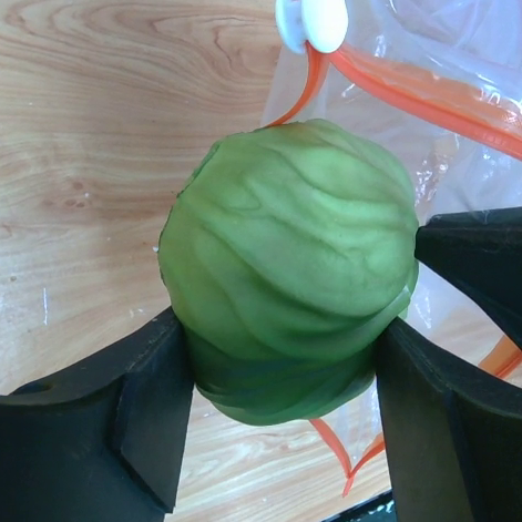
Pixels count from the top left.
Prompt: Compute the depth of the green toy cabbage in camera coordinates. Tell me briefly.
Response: Close to 10.4 cm.

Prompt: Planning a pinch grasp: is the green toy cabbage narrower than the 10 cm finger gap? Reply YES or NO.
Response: YES.

